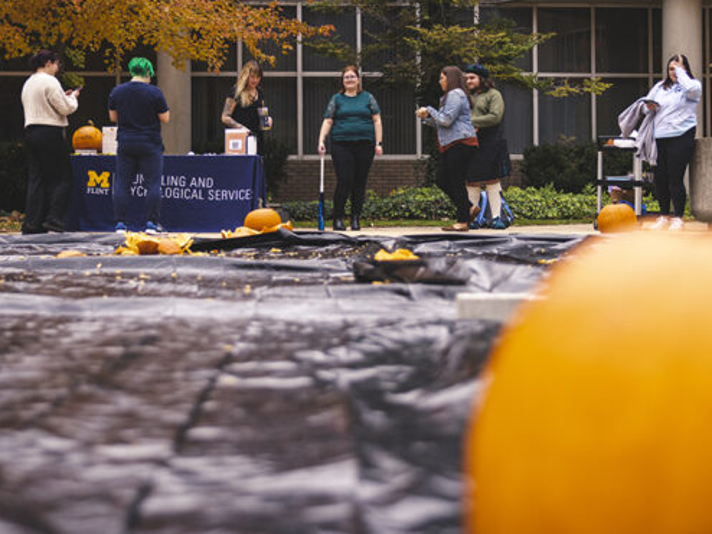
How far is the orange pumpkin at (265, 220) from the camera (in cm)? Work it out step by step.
Edge pixels: (243, 220), (281, 220)
Physical size ≈ 36.9 cm
Size in pixels = 281 − 243 = 38 px
Focal length ≈ 910 px
Depth = focal length × physical size ÷ size in pixels = 910 × 36.9 ÷ 38 = 883.7 cm
